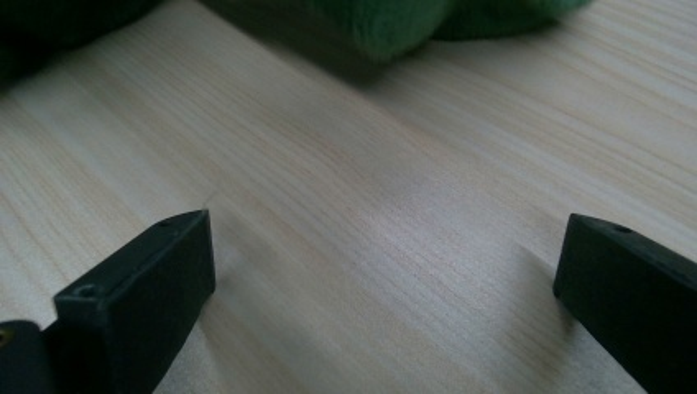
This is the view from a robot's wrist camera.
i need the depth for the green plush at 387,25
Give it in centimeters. It's 11.4cm away.
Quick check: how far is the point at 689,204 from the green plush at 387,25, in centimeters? Straight line: 10.9cm.
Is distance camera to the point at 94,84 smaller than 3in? No.
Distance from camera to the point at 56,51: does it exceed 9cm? Yes.
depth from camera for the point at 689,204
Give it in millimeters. About 109mm from the camera.
